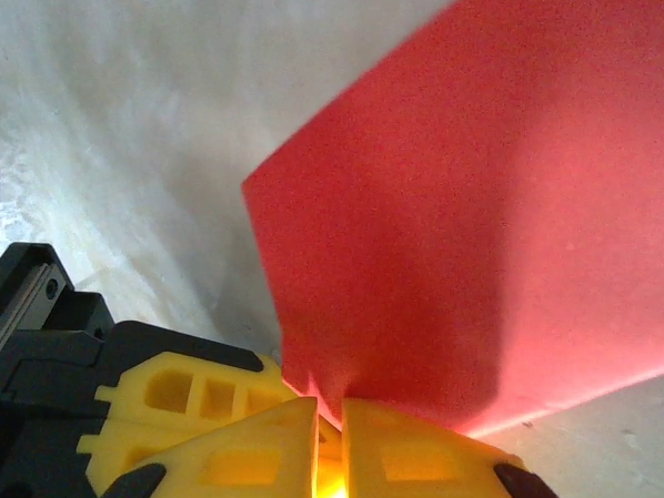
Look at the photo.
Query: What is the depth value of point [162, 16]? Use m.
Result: 0.117 m.
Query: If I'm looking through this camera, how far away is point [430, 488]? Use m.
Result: 0.058 m.
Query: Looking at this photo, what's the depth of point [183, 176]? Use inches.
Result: 5.3 in.
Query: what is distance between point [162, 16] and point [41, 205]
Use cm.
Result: 19.1 cm.
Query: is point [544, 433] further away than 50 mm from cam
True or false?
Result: True.
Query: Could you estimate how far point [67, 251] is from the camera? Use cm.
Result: 24.7 cm.
